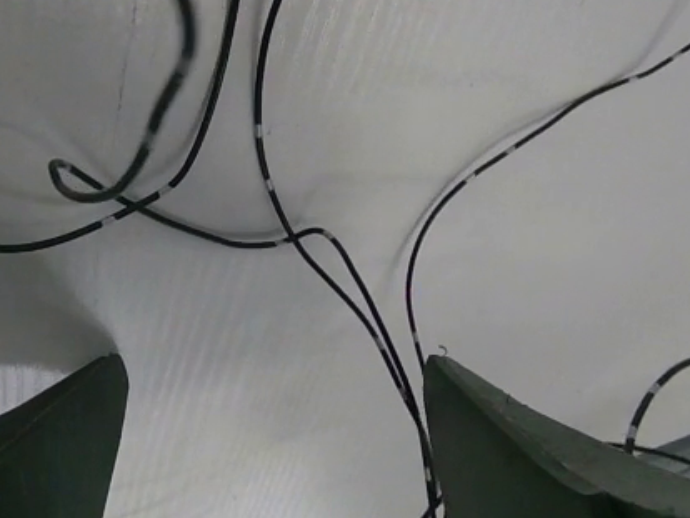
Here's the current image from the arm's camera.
Input: Is the gap between the camera and point (680,410) smaller than 71 cm? Answer in JSON.
Output: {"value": true}
Input: What's the z-distance of point (249,460) from the camera in cm? Answer in JSON.
Output: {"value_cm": 19.3}
Input: I want to know how far point (670,207) is from the camera. In cm, please. Answer in JSON.
Output: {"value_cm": 26.6}
Input: Which one is closer to the lens, point (655,174) or point (254,465), in this image? Answer in JSON.
Output: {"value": "point (254,465)"}
